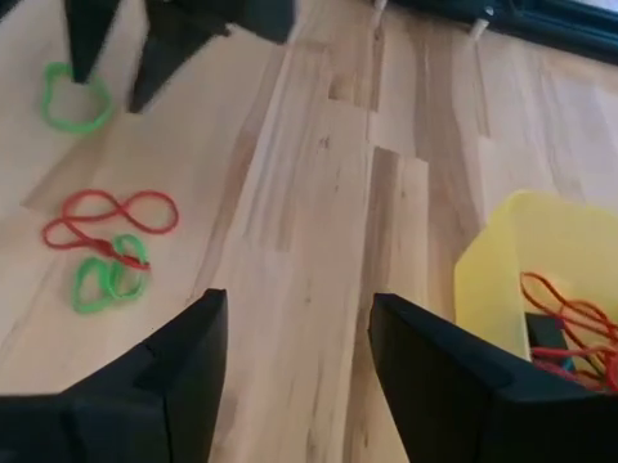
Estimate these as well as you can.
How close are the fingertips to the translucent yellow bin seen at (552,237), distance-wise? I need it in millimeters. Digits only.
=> 222
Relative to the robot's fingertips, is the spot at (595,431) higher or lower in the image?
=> lower
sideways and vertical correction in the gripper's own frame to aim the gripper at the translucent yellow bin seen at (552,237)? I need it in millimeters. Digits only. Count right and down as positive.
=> 166, 36
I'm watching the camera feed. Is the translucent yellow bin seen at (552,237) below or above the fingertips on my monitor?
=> above
